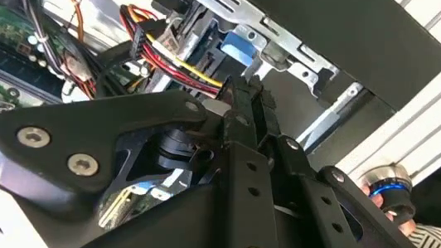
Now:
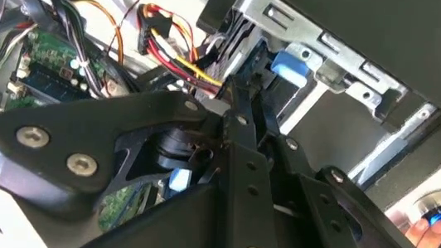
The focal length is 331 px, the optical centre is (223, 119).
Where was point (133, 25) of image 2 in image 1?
[93, 2]
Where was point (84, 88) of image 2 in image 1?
[43, 65]
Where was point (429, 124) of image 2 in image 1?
[357, 101]
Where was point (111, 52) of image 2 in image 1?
[71, 29]
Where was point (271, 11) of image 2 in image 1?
out of view
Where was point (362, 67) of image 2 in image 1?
[300, 48]
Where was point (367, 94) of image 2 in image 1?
[306, 73]
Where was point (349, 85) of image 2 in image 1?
[291, 64]
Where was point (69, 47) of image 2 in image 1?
[26, 23]
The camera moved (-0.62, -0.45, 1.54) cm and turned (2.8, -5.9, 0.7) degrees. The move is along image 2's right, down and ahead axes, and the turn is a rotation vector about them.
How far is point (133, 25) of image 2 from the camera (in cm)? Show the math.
Same point in image 1: (93, 2)
Lens distortion: small
With the camera's turn undone = (93, 2) rotated by (-2.8, 5.9, -0.7) degrees = (131, 25)
Shift in x = 131 − 133 = -2 px, too small to triangulate
Depth by eye ≈ 30.0 cm
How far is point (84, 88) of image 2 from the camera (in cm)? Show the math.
Same point in image 1: (43, 65)
Lens distortion: small
With the camera's turn undone = (43, 65) rotated by (-2.8, 5.9, -0.7) degrees = (85, 86)
Shift in y = 86 − 88 = -2 px, too small to triangulate
Depth by eye ≈ 30.6 cm
